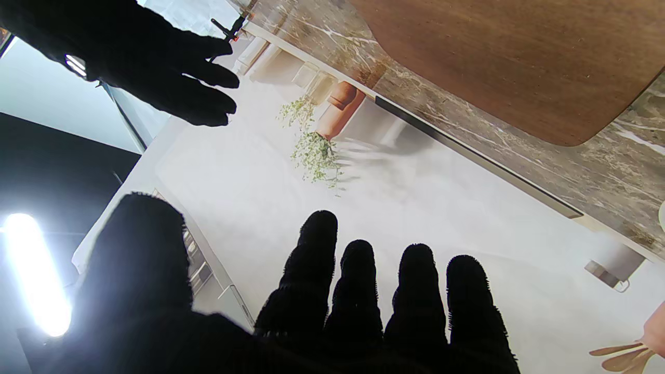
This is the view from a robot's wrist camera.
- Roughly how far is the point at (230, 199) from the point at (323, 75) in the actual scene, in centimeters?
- 45.4 centimeters.
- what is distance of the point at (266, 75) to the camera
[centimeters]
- 95.8 centimeters.
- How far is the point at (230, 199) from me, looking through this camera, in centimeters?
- 84.3 centimeters.
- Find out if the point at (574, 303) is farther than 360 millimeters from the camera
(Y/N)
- Y.
